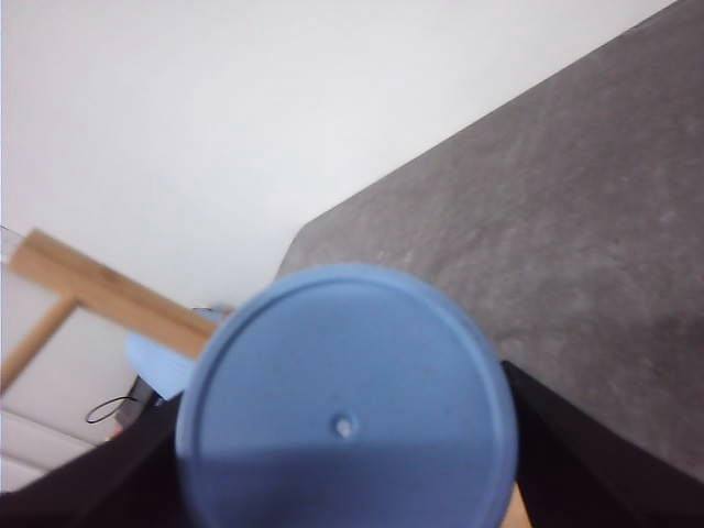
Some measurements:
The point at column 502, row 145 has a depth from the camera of 63.3 cm.
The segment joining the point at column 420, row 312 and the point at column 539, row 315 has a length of 35.1 cm.
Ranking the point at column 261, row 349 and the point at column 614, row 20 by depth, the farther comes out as the point at column 614, row 20.
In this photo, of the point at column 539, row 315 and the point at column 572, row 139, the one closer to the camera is the point at column 539, row 315.
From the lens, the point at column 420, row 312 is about 10.6 cm away.
